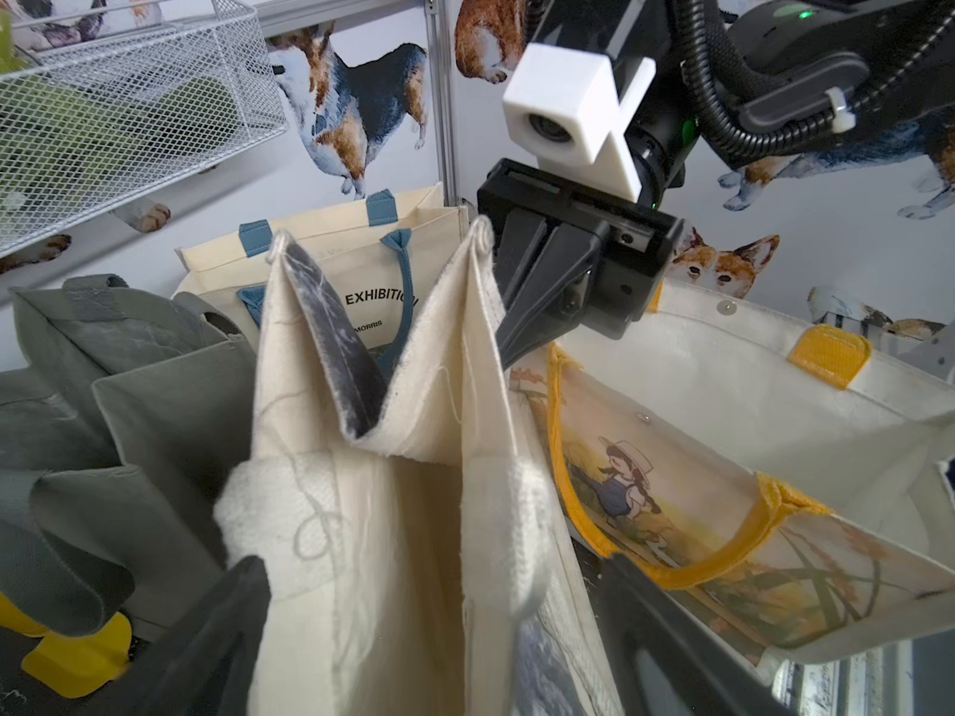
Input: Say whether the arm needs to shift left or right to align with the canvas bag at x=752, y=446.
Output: right
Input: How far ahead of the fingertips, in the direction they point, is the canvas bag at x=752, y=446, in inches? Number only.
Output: 8.9
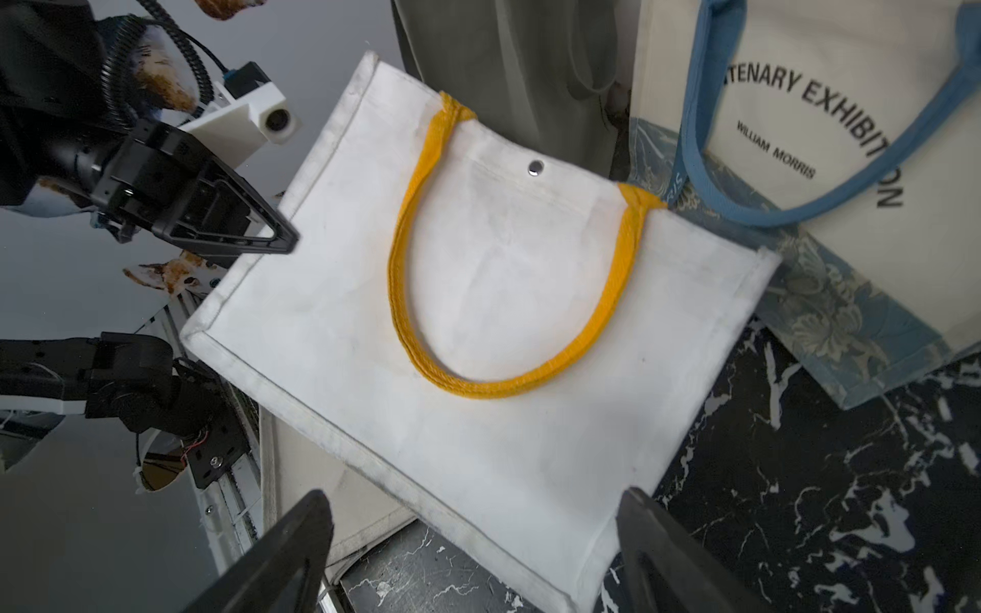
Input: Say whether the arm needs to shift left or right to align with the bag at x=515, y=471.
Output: right
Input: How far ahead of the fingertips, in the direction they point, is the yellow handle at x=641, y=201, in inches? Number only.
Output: 6.2
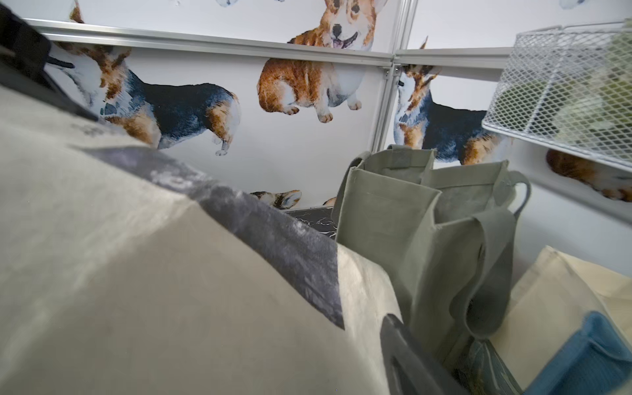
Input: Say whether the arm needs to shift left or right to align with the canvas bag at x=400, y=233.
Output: right
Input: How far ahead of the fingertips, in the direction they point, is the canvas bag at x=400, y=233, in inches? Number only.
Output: 5.9
